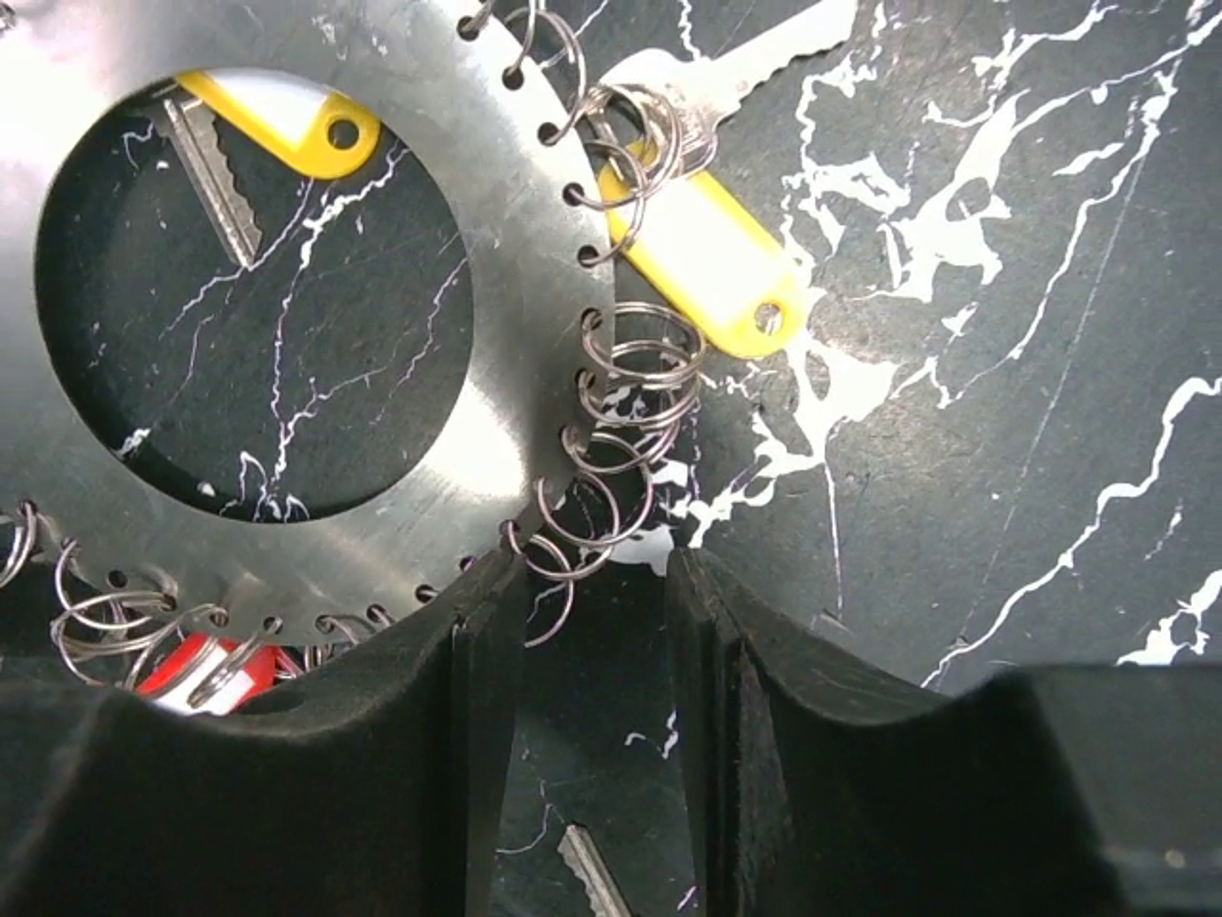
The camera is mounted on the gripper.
how long the yellow tag near [308, 125] in real life
I need it in centimetres. Don't use digits.
three centimetres
